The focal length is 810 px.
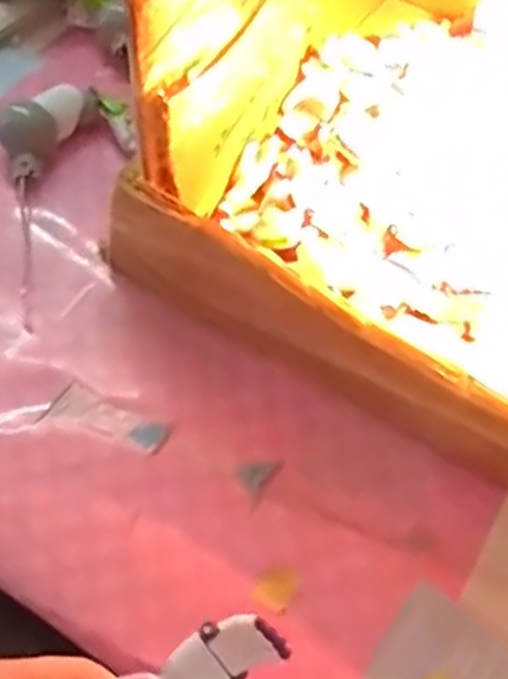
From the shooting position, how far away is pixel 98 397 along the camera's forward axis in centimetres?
42.5

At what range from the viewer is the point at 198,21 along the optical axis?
366mm

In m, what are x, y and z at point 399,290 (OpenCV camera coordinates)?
(0.081, -0.027, 0.451)

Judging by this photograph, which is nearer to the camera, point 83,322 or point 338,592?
point 338,592

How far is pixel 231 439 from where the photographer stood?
41.8 centimetres

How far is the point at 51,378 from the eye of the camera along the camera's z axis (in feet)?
1.41

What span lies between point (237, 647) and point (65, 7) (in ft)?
1.59

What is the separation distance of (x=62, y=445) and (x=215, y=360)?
0.309 feet

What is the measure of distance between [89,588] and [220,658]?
91 millimetres

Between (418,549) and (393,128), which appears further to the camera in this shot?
(393,128)

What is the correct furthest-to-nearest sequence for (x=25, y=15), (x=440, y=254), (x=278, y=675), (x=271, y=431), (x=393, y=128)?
(x=25, y=15) → (x=393, y=128) → (x=440, y=254) → (x=271, y=431) → (x=278, y=675)

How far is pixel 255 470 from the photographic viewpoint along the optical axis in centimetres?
41.0

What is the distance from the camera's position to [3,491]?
39.4 cm

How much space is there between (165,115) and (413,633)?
0.862 feet

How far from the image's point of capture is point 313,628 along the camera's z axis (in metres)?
0.37

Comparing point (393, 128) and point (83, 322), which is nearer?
point (83, 322)

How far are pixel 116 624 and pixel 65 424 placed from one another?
0.10 metres

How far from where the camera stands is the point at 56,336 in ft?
1.48

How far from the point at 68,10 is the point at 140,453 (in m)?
0.37

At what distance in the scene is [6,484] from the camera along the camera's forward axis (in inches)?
15.53

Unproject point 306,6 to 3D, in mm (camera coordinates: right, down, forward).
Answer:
(33, -210, 500)

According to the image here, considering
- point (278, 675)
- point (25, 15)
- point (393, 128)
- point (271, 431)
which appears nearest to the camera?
point (278, 675)

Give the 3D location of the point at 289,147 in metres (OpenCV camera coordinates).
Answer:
(0.023, -0.121, 0.506)
